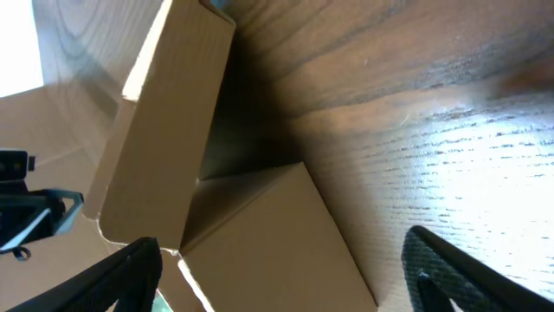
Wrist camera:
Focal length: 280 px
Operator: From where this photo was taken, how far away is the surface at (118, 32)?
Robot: 11.6 in
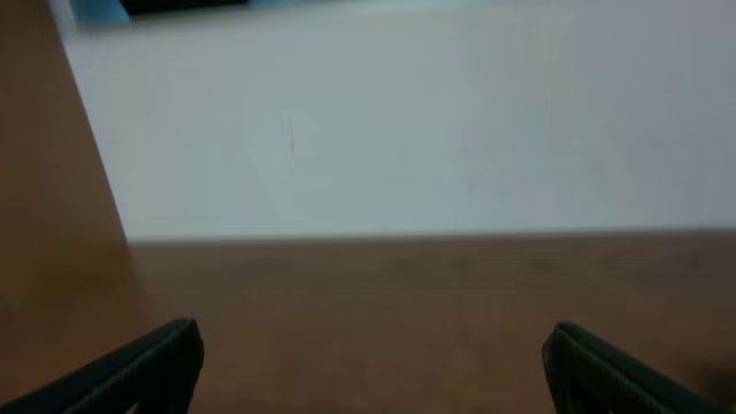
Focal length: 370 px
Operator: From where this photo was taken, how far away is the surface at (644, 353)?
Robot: 14.6 in
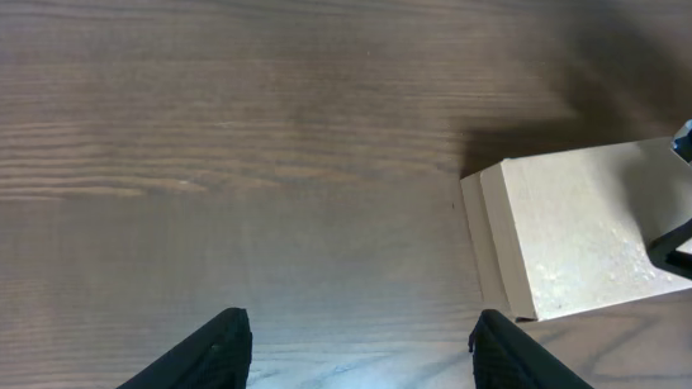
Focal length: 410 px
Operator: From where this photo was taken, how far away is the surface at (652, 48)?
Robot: 19.7 in
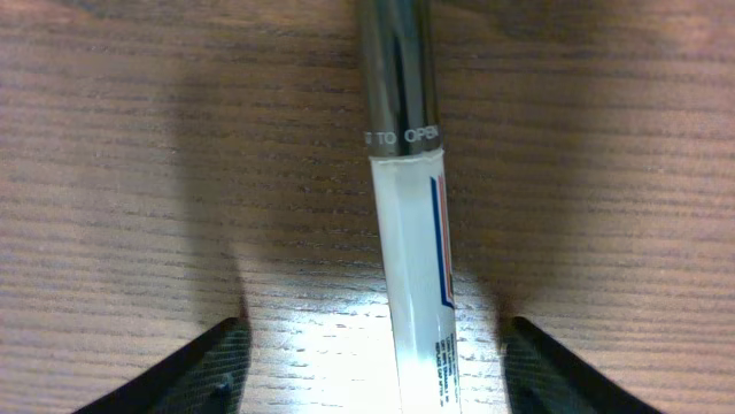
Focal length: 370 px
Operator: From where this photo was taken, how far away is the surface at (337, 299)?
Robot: 3.8 in
